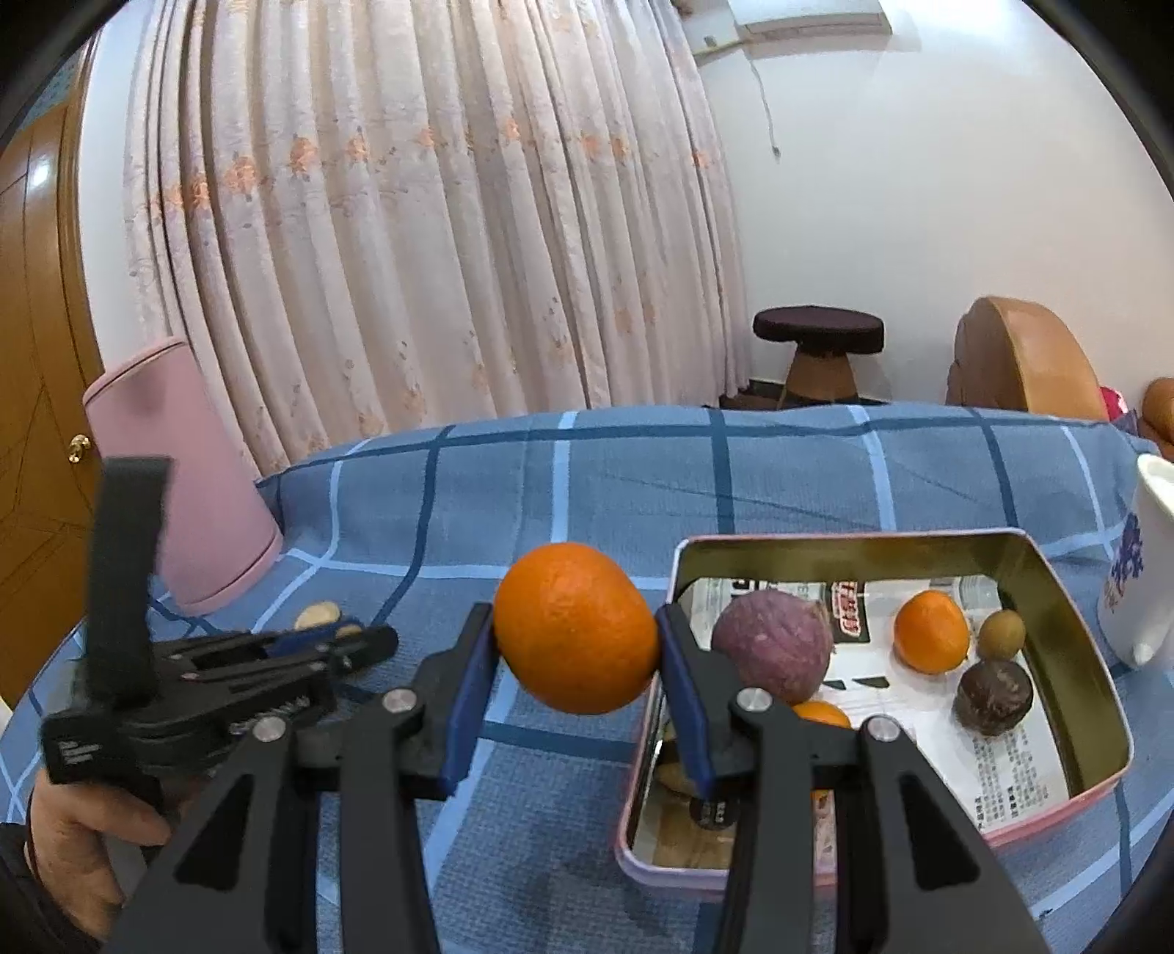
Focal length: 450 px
Query: Towing the large orange at (572, 624) and the purple fruit at (776, 637) away from the lens together, is the large orange at (572, 624) the trailing one?
A) no B) yes
Result: B
Query: Scanning the photo from right to left, which object comes up first: the tall pink cylinder at (221, 521) or the purple fruit at (776, 637)?
A) the tall pink cylinder B) the purple fruit
Result: B
Query: To swap the tall pink cylinder at (221, 521) and the purple fruit at (776, 637), which way should someone at the camera slide the tall pink cylinder at (221, 521), left or right?
A) right B) left
Result: A
Query: Suppose a cable pulls the purple fruit at (776, 637) and the tall pink cylinder at (221, 521) toward the lens at the same speed. Does the tall pink cylinder at (221, 521) arrive first?
A) no B) yes
Result: A
Query: Pulled directly away from the camera, would the tall pink cylinder at (221, 521) lead the way ahead of the large orange at (572, 624)?
A) no B) yes
Result: B
